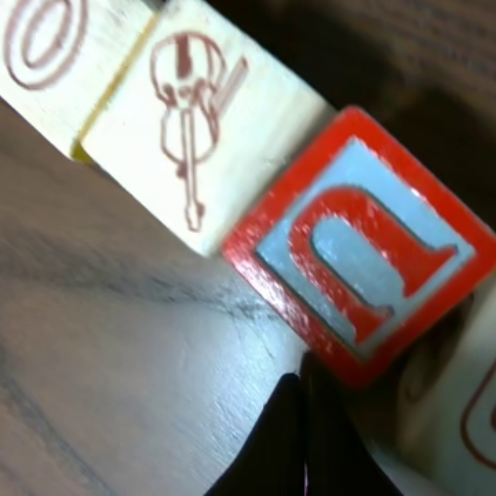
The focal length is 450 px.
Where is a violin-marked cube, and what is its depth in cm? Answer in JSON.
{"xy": [197, 126], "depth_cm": 6.7}
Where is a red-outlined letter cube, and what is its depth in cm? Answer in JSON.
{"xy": [363, 248], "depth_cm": 6.2}
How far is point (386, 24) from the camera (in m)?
0.086
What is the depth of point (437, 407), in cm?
6.3
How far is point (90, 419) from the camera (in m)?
0.114
